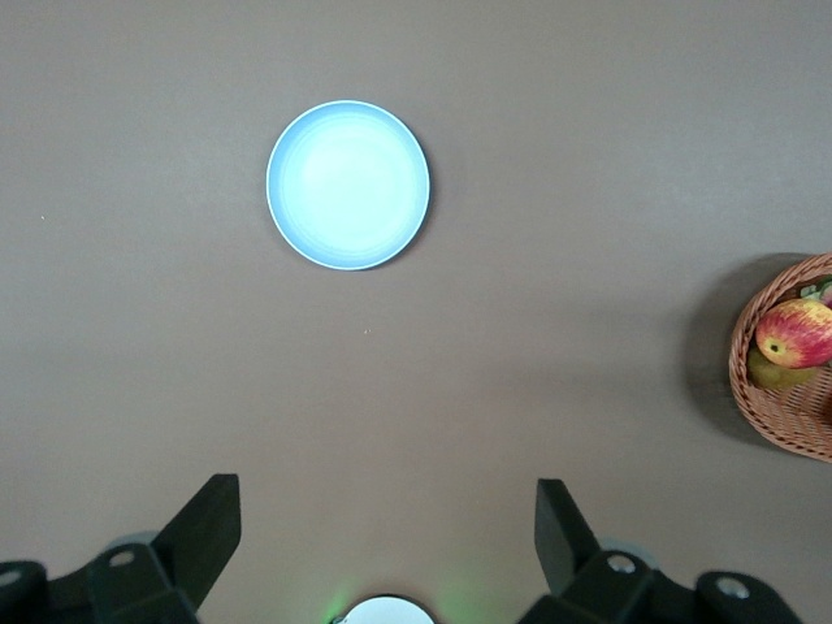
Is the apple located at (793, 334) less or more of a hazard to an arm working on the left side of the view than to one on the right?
less
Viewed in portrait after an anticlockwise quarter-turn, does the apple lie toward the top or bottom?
top
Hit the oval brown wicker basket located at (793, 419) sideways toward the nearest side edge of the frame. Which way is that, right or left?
right
